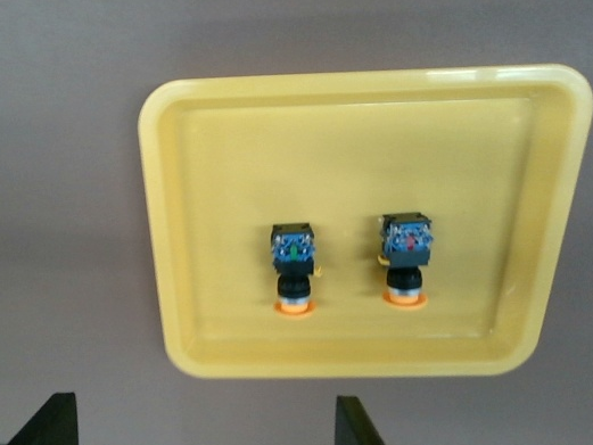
What's the horizontal offset of the tray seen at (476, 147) from the tool tip in this view (centimetres)? Leave out the unit. Positive means left.
Answer: -20.4
what's the forward distance to the tray from the fingertips along the gripper's axis
Use centimetres. Leave out the unit.
Answer: 20.3
